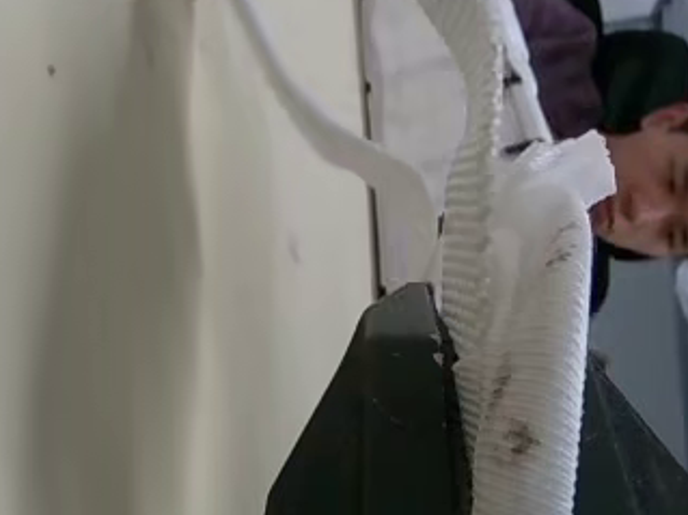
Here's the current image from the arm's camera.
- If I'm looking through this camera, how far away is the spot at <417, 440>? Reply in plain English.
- The estimated depth of the spot at <417, 440> from the camera is 66 mm.
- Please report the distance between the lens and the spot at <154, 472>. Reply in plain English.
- The z-distance from the camera to the spot at <154, 472> is 130 mm.
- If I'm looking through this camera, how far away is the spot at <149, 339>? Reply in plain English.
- By my estimate, the spot at <149, 339> is 134 mm from the camera.
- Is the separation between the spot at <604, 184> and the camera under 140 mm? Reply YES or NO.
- YES.
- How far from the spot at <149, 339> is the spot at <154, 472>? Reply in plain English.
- The direct distance between the spot at <154, 472> and the spot at <149, 339> works out to 20 mm.
